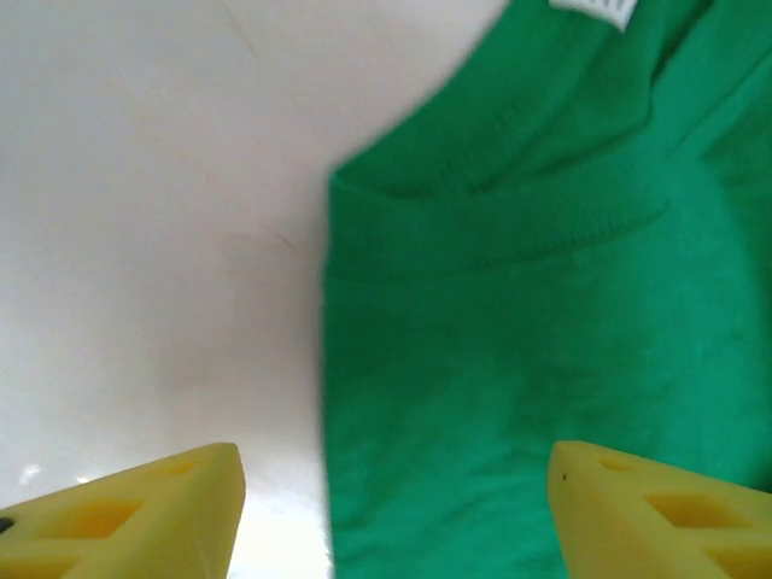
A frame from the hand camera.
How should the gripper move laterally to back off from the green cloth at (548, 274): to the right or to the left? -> left
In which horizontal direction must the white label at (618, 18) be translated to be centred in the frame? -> left
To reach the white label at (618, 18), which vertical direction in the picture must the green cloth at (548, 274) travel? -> up
